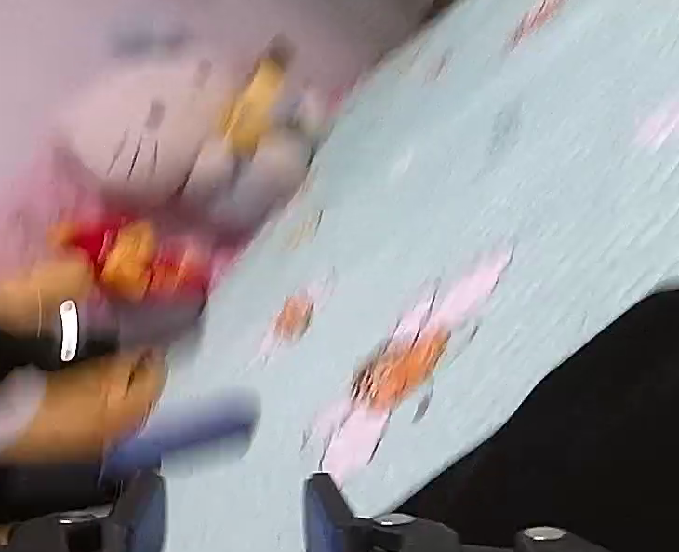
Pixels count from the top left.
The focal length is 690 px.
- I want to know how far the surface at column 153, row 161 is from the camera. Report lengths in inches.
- 60 inches
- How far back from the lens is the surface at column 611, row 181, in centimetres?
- 43 centimetres
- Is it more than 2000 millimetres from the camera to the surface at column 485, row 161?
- no
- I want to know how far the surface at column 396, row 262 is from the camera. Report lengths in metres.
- 0.66 metres
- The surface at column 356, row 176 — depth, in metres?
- 1.12 metres
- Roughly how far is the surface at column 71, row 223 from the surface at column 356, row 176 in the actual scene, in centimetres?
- 80 centimetres
